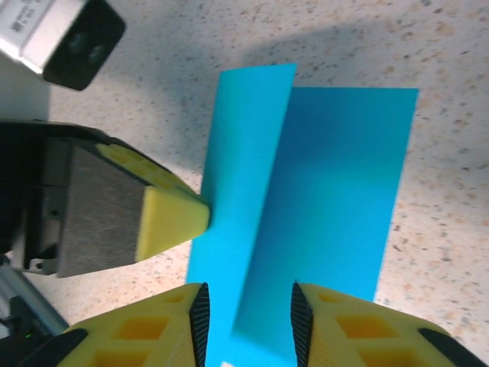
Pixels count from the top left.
With 5 in more along my pointing direction, would I still be short of the thin teal-blue paper sheet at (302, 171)? Yes or no?
=> no
What lateral correction lines the TCP up with the thin teal-blue paper sheet?
=> right by 1.3 in
